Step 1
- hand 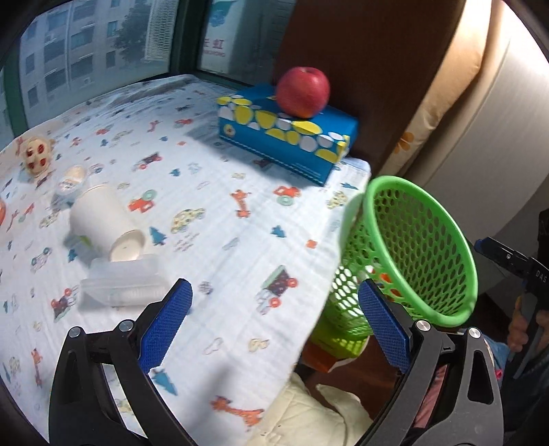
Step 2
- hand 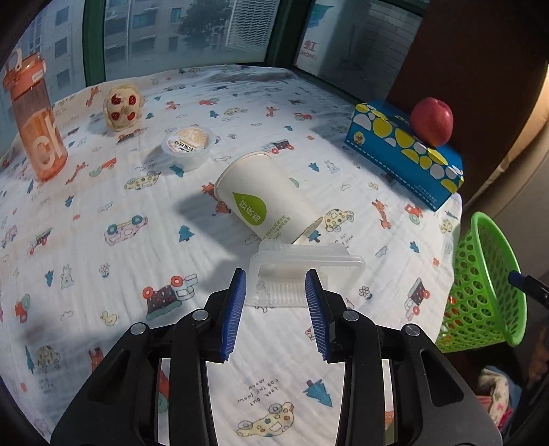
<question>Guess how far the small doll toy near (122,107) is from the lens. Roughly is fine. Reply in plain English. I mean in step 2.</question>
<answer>Roughly 0.24m from the viewpoint.</answer>
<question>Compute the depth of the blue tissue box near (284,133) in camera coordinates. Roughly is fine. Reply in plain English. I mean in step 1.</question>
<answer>0.29m or so.</answer>
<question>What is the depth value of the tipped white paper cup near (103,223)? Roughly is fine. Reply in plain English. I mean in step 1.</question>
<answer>Roughly 0.16m.</answer>
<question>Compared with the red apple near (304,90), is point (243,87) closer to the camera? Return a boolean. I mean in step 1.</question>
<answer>False</answer>
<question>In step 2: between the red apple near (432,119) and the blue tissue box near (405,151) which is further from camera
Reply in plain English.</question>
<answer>The more distant is the blue tissue box.</answer>
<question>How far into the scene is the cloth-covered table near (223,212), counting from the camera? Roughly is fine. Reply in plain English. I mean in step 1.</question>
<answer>It's 0.27m away.</answer>
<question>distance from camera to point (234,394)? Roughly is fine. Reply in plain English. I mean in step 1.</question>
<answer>About 0.14m from the camera.</answer>
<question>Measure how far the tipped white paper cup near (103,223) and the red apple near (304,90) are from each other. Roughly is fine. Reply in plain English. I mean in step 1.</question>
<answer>Approximately 0.30m.</answer>
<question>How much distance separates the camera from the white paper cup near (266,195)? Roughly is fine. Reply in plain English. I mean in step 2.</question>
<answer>Around 0.17m.</answer>
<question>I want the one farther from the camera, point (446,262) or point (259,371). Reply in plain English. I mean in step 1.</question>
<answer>Point (446,262) is further.</answer>
